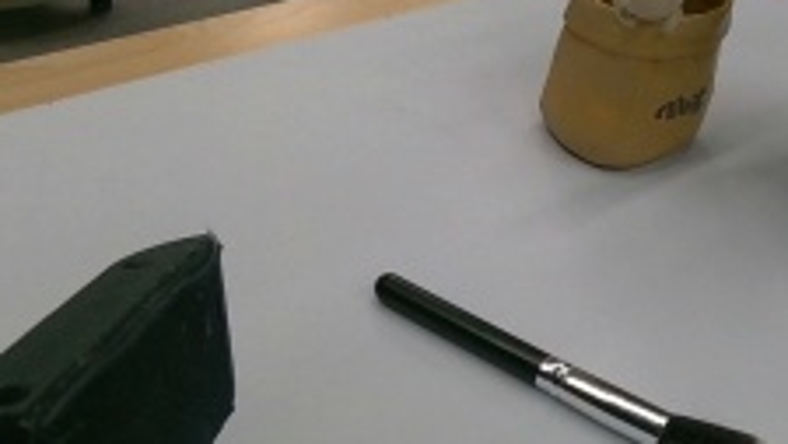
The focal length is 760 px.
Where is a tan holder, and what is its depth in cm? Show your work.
Position in the image: (632, 71)
Edge pixels: (562, 33), (713, 77)
Span in pixels = √((713 − 562)² + (77 − 33)²) = 157 px
True span ≈ 7.4 cm
Depth = focal length × true span / span in pixels = 760 × 7.4 / 157 = 35.8 cm
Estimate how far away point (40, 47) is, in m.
1.661
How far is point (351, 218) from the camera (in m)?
0.333
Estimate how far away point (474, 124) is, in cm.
39.6
